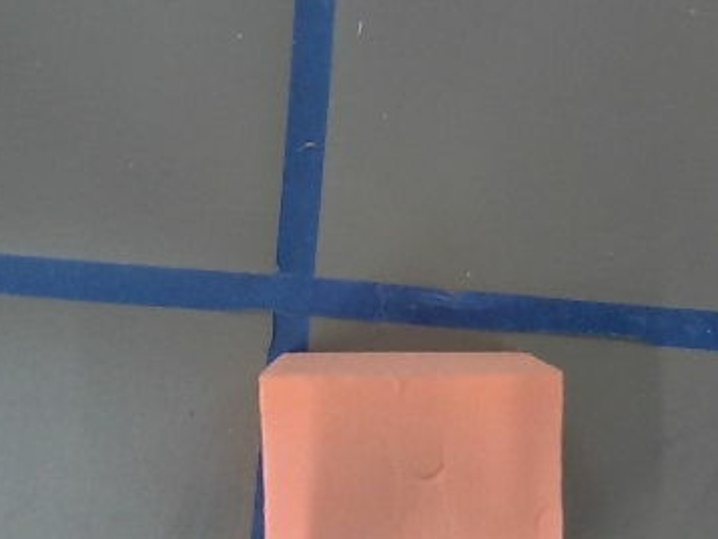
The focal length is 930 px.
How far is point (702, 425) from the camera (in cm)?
23.3
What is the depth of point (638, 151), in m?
0.231
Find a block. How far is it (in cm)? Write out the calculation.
Pixel: (414, 463)
Endpoints: (265, 527), (560, 522)
Apparent span = sqrt((560 - 265)^2 + (527 - 522)^2) = 295 px
True span: about 5.5 cm
Distance from the camera = focal length * true span / apparent span = 930 * 5.5 / 295 = 17.3 cm
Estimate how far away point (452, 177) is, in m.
0.231
